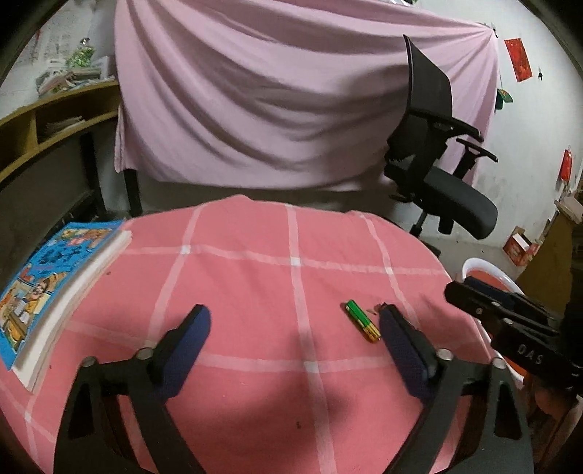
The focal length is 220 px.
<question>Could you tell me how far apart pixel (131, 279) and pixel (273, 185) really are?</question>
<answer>837 millimeters</answer>
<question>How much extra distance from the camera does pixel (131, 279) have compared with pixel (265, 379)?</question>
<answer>37 millimeters</answer>
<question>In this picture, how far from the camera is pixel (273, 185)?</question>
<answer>938 millimeters</answer>
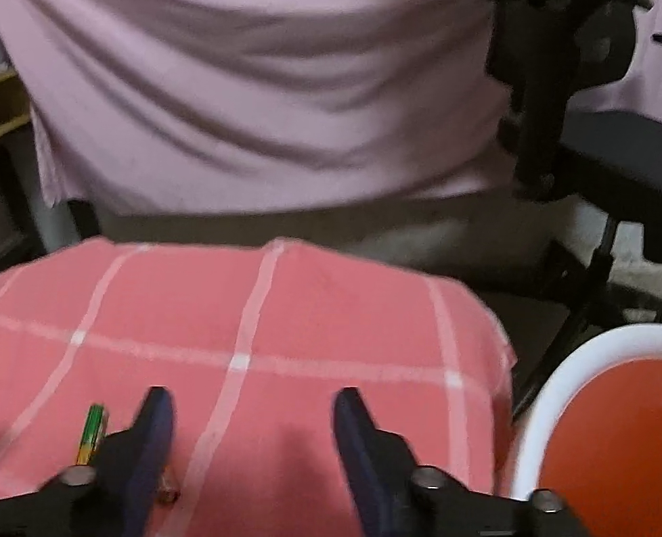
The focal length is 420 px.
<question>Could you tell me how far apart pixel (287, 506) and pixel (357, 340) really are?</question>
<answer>93 millimeters</answer>
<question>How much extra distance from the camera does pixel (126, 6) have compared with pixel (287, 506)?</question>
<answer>575 millimeters</answer>
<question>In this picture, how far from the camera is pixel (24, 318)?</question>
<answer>224 millimeters</answer>
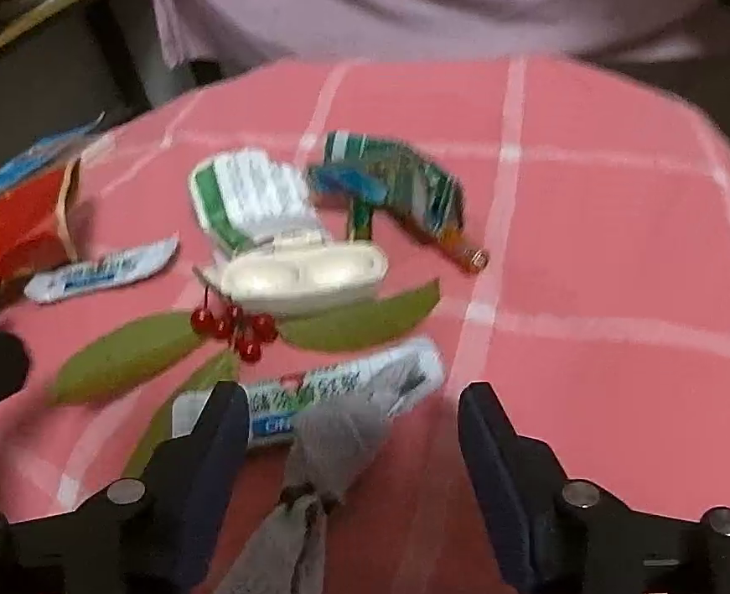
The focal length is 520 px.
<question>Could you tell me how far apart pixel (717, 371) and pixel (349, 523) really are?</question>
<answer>120 millimeters</answer>
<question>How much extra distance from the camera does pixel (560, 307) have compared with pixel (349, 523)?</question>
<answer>37 millimeters</answer>
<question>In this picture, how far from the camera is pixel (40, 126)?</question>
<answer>1058 millimeters</answer>
